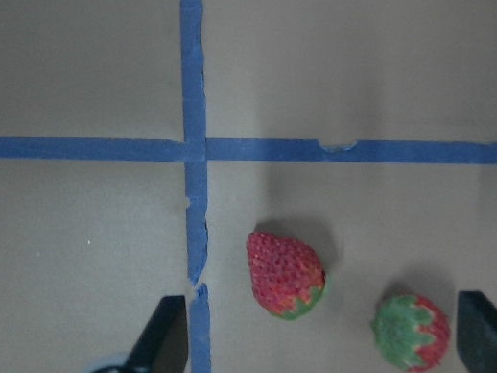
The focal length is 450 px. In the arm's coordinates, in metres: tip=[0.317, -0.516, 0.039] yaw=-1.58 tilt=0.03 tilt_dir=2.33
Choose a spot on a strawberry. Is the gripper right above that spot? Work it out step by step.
Strawberry: pixel (287, 272)
Spot straight below the gripper: (316, 279)
Error right in the picture ~ -0.012 m
Error up in the picture ~ 0.003 m
Picture right, in the arm's axes = (cos(yaw), sin(yaw)) = (cos(-1.58), sin(-1.58)) = (-0.009, -1.000)
Picture up, in the arm's axes = (-sin(yaw), cos(yaw)) = (1.000, -0.009)
Move = error right * picture right + error up * picture up = -0.012 * (-0.009, -1.000) + 0.003 * (1.000, -0.009) = (0.003, 0.012) m
New position = tip + move = (0.317, -0.516) + (0.003, 0.012) = (0.320, -0.504) m
Length of the move = sqrt(0.003**2 + 0.012**2) = 0.012 m
Lined up (within 0.02 m)? 0.012 < 0.02, so yes
